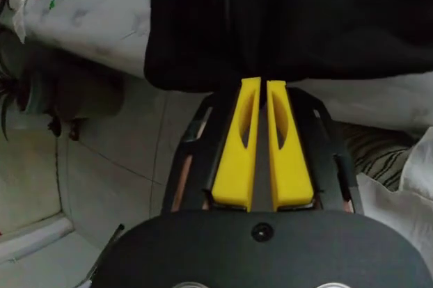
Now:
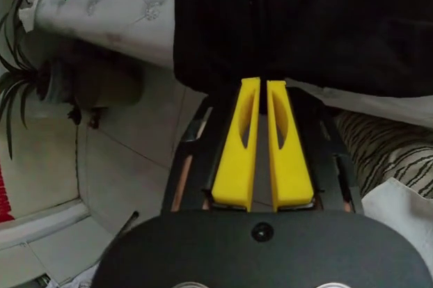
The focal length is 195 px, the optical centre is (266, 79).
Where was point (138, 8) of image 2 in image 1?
[128, 23]
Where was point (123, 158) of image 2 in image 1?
[104, 170]
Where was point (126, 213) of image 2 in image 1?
[111, 226]
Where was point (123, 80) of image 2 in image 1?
[103, 90]
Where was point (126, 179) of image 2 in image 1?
[108, 192]
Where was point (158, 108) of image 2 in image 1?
[138, 119]
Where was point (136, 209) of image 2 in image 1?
[120, 222]
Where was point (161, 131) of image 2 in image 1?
[142, 142]
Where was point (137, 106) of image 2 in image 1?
[117, 116]
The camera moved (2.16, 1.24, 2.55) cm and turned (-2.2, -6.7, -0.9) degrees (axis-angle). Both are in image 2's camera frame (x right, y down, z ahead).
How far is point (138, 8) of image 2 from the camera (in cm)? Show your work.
Match in image 1: (128, 23)
Lens distortion: too large to triangulate
Depth ~ 34.5 cm
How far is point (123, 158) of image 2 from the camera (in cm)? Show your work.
Match in image 1: (104, 170)
Lens distortion: too large to triangulate
Depth ~ 131.5 cm
